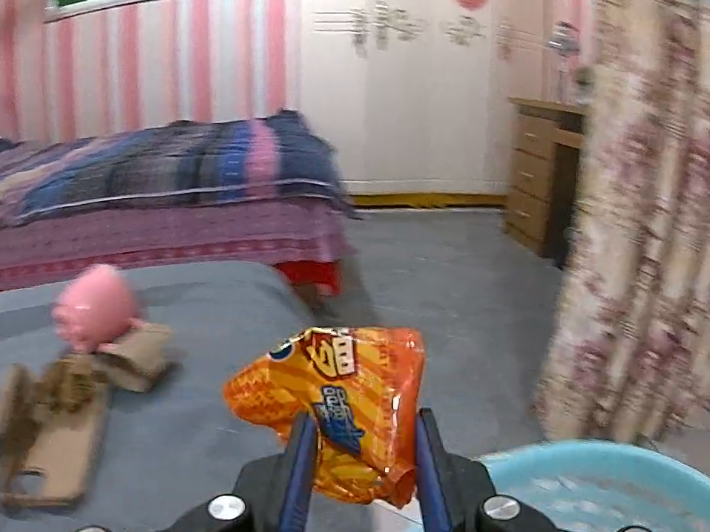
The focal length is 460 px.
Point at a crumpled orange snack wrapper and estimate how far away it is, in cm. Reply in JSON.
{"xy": [338, 402], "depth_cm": 12.3}
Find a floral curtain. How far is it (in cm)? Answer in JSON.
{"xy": [694, 231], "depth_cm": 66.3}
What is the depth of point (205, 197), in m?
1.215
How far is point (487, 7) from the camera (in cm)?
231.9
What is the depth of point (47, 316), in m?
0.449
